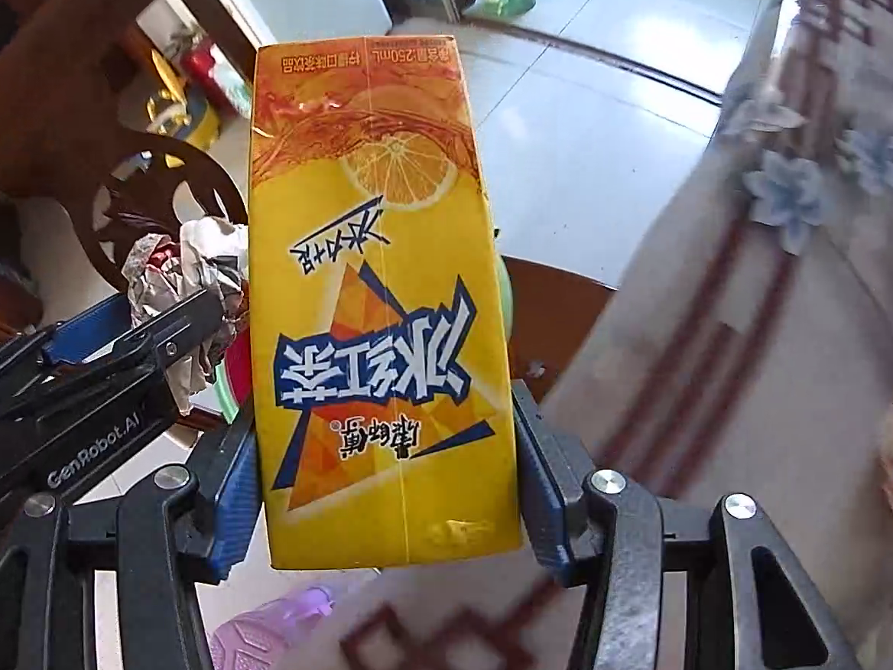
gripper opening for the yellow box ... 5.7 cm
depth to the yellow box ... 9.9 cm
